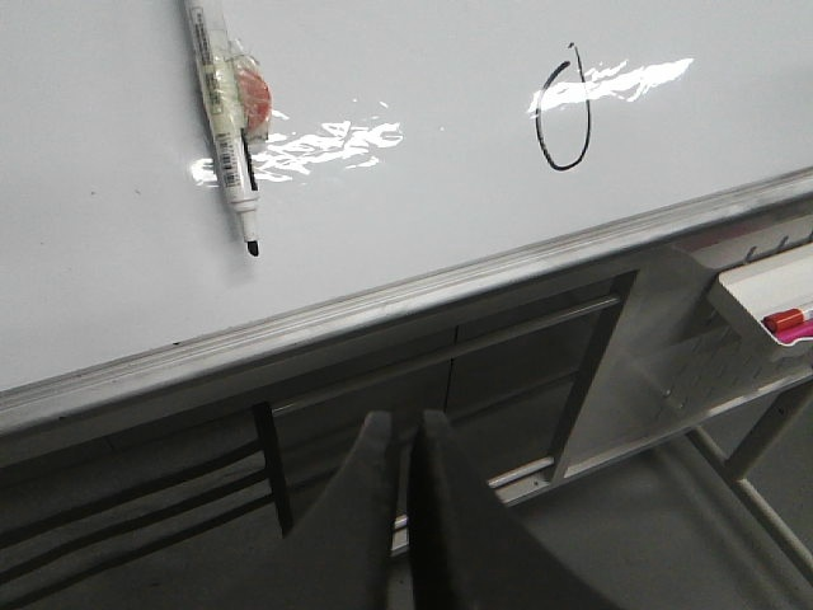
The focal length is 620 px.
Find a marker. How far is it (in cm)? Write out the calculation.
Location: (221, 117)
Edges: (211, 130), (244, 123)
Apparent size = sqrt((244 - 211)^2 + (130 - 123)^2) = 34 px
Real size ≈ 1.4 cm
Depth = focal length * real size / apparent size = 620 * 1.4 / 34 = 25.5 cm
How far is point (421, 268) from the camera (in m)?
0.349
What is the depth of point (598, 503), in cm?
112.9
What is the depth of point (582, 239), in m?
0.382
